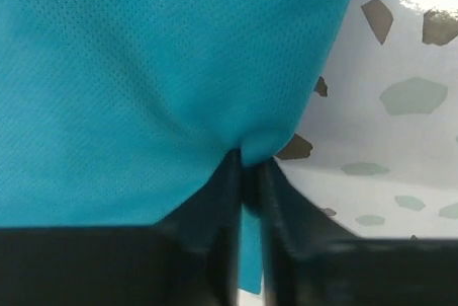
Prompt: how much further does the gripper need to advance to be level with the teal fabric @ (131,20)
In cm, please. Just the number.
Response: 1.4

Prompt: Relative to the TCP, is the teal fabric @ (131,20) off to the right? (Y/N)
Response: N

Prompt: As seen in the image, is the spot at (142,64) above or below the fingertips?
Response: above

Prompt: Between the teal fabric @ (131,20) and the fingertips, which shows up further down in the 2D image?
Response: the fingertips

